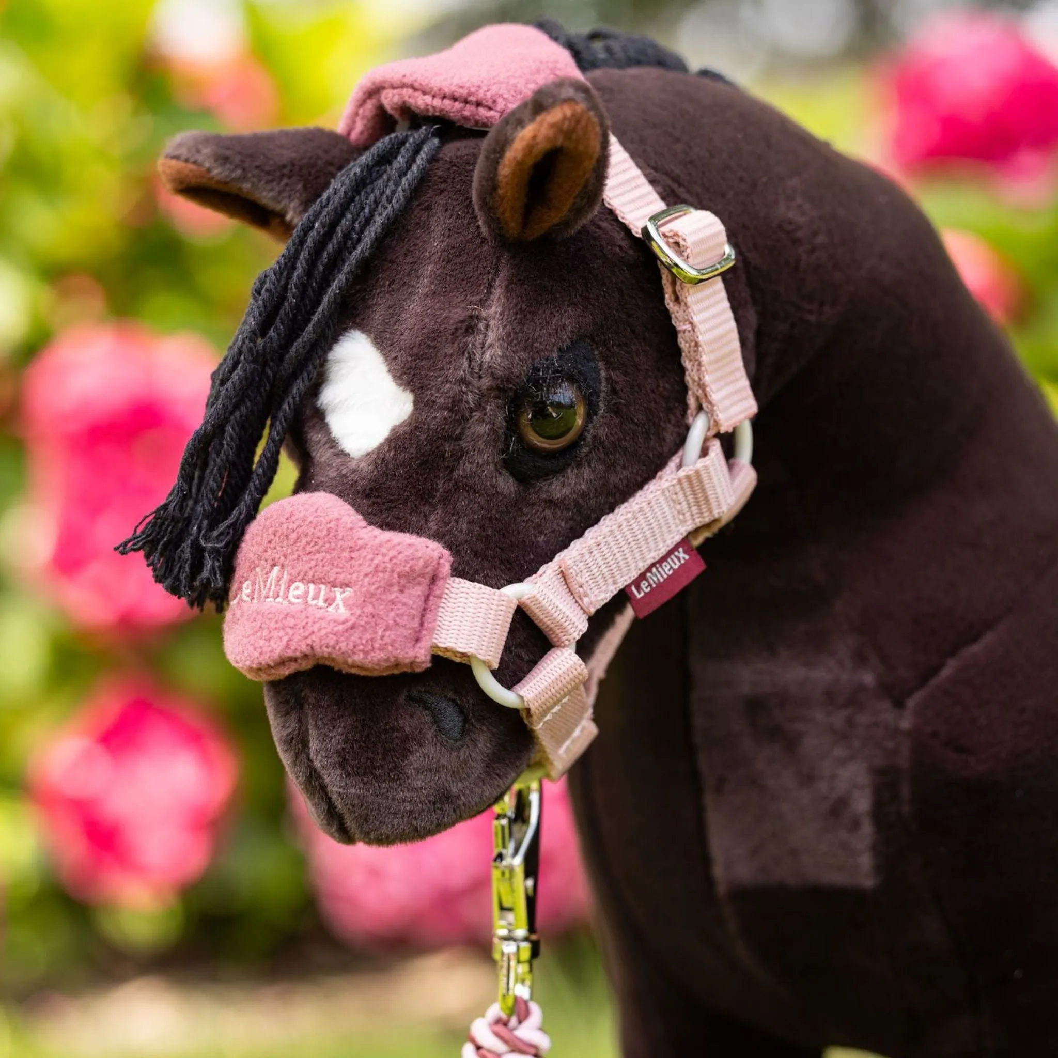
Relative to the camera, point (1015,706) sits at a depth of 0.444 metres.
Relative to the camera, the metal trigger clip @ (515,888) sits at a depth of 0.458 metres.
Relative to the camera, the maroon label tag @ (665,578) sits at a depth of 0.421 metres.
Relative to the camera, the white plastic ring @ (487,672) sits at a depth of 0.393 metres.
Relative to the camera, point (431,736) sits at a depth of 0.394 metres.
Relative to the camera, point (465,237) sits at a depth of 0.398 metres.
